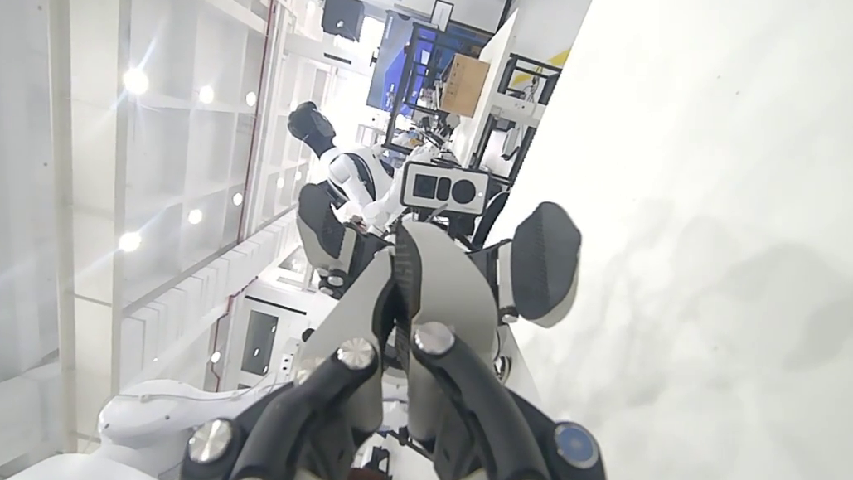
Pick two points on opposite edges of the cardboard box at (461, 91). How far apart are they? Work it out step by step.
Real span ≈ 22.8 cm
Endpoints: (455, 113), (472, 58)
Span in the image = √((472 − 455)² + (113 − 58)²) = 58 px
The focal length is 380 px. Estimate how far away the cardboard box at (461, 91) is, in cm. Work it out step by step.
Depth = focal length × real span / span in the image = 380 × 22.8 / 58 = 149.4 cm
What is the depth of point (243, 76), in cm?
485.9
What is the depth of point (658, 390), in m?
0.222
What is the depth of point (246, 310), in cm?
549.0
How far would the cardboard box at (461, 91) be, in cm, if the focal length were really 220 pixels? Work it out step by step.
Depth = focal length × real span / span in the image = 220 × 22.8 / 58 = 86.5 cm
